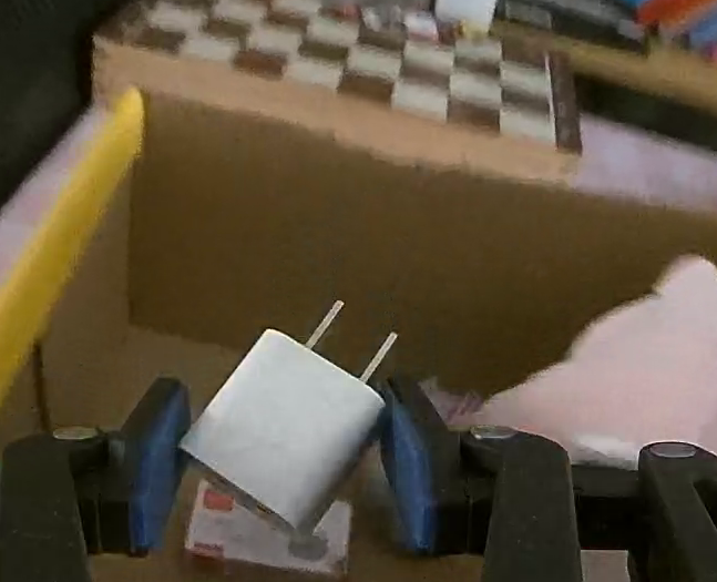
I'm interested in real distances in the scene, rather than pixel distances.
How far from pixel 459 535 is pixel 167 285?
0.786 ft

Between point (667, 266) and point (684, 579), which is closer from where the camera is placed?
point (684, 579)

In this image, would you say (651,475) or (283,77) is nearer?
(651,475)

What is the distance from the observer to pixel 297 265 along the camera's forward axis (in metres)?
0.309

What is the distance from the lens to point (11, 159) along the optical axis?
402 mm

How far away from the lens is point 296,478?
0.130m

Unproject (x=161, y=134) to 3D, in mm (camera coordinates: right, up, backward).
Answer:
(-69, 54, -279)

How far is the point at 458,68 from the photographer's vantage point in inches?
19.05

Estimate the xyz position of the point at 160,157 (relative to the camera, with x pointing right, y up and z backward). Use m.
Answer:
(-0.070, 0.047, -0.285)

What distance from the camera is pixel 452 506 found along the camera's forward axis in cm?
9.9

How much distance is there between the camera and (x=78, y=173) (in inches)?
9.01

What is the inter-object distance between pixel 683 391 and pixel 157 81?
0.361 metres

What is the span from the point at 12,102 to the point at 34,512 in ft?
1.260

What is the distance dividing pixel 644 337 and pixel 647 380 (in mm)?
13

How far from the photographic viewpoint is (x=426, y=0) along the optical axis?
56.0 cm

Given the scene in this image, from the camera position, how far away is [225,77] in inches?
17.21

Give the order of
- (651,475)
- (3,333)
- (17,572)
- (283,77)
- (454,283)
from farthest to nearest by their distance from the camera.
(283,77) → (454,283) → (3,333) → (651,475) → (17,572)

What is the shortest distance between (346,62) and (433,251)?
0.205m

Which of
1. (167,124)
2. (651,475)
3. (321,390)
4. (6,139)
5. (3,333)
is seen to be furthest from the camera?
(6,139)

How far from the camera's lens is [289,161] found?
281 mm

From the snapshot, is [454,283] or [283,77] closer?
[454,283]

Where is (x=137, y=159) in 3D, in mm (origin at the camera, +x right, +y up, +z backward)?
(-78, 46, -284)
